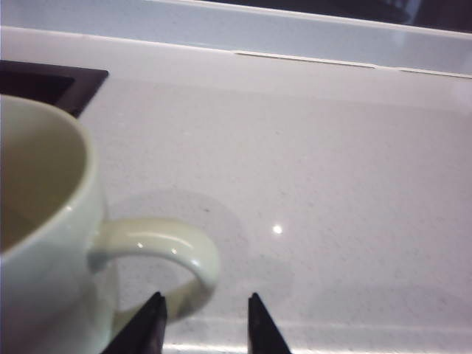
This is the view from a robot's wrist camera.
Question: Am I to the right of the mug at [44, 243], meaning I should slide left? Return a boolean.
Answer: True

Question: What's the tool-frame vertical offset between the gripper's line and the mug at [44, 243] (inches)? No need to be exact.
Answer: Up 1 inch

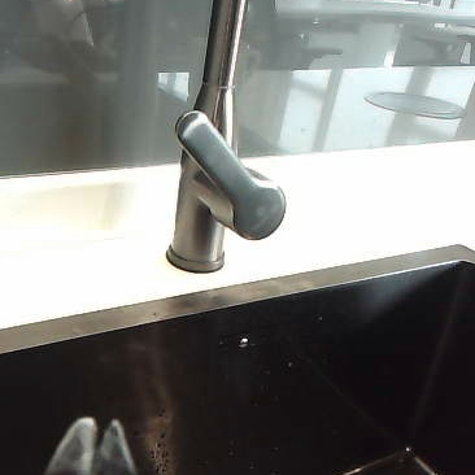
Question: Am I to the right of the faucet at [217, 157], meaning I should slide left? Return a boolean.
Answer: False

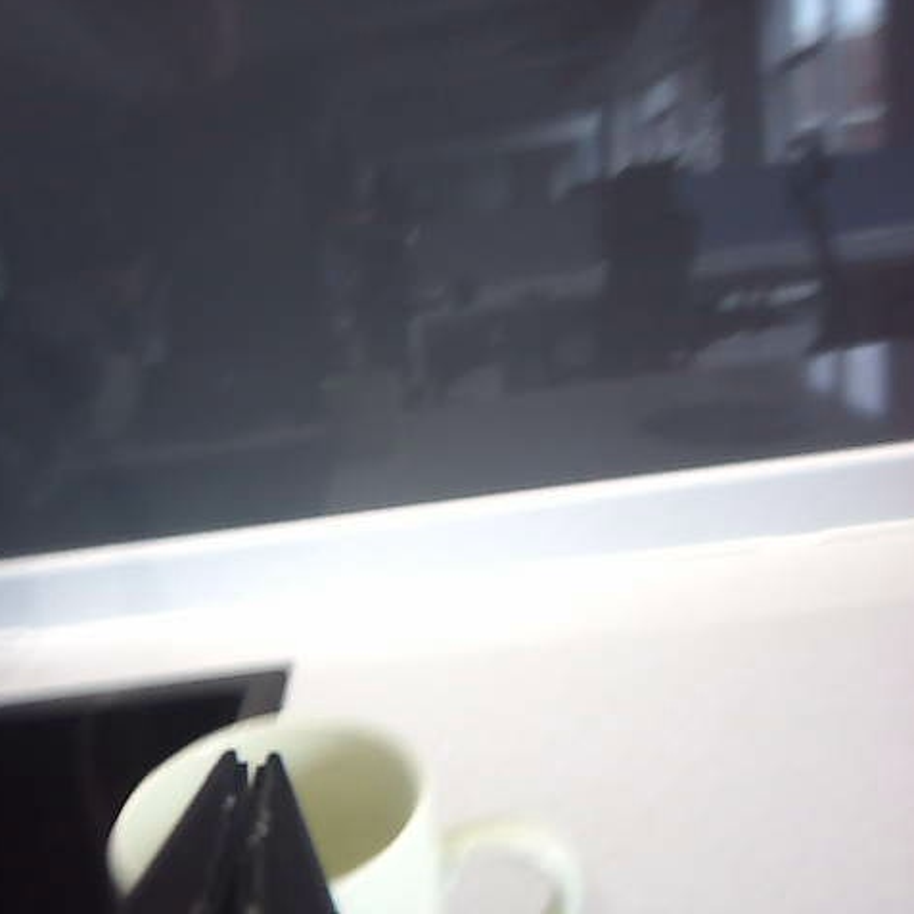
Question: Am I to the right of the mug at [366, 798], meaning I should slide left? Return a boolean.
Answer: False

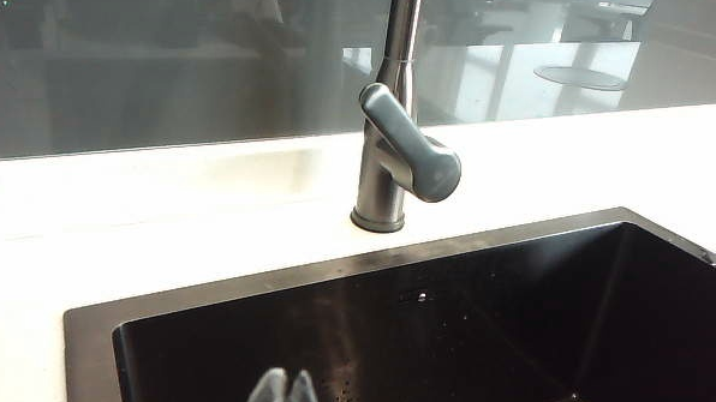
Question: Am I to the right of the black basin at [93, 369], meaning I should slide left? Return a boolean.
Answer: True

